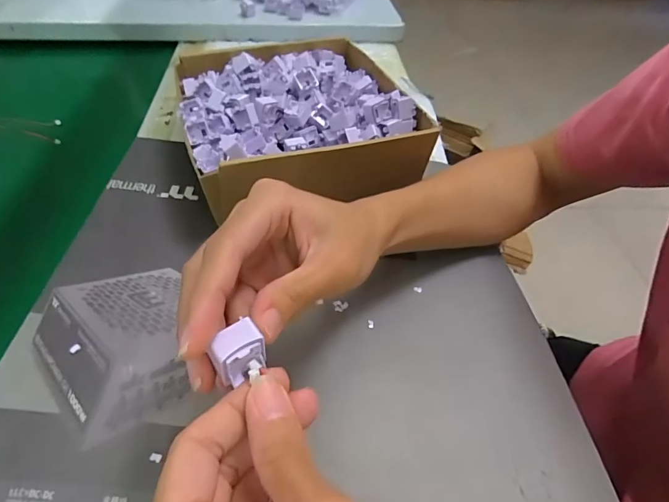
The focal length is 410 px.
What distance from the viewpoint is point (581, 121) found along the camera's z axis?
345mm

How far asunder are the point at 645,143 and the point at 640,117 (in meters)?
0.018

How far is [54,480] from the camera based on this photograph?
0.690 feet

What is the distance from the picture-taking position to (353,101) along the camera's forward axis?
396 mm

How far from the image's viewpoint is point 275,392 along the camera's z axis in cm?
15.5

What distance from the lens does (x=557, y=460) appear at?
258mm

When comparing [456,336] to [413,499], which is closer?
[413,499]

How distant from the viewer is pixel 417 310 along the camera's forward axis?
318 millimetres

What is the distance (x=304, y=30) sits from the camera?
2.021 ft

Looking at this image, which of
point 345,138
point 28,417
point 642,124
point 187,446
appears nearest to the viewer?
point 187,446

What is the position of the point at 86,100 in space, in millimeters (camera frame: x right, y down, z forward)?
(-444, -270, 681)

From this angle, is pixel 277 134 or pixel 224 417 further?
pixel 277 134

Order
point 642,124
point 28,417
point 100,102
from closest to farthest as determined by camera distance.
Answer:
point 28,417
point 642,124
point 100,102

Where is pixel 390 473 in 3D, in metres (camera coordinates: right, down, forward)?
(0.029, 0.124, 0.243)

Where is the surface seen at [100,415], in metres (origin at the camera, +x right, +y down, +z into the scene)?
(-0.137, 0.096, 0.234)

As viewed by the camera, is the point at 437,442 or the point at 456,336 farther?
the point at 456,336

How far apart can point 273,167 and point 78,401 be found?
203mm

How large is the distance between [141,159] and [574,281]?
139.7cm

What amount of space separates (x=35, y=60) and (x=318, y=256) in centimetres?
67.5

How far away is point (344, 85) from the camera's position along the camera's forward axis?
1.321 ft

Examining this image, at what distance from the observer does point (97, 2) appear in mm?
702

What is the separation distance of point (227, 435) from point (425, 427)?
0.504 feet

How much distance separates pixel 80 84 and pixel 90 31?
11.9 centimetres
